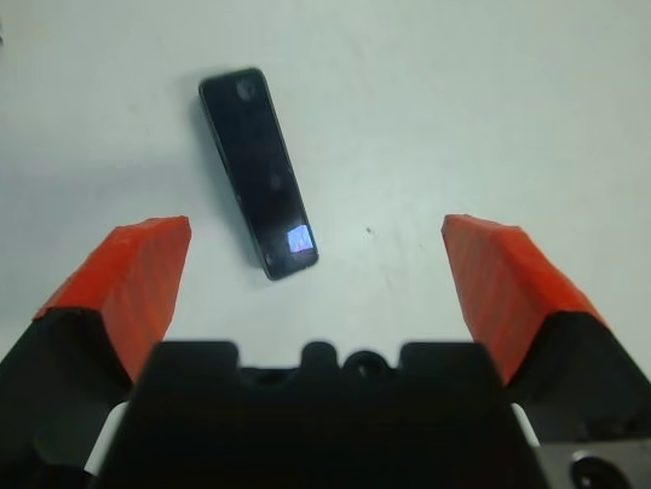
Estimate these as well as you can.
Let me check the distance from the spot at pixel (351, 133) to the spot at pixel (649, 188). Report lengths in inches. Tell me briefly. approx 9.1 in
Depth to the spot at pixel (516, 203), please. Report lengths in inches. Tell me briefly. 8.7 in, roughly.
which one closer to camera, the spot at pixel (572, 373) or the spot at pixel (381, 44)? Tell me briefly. The spot at pixel (572, 373).
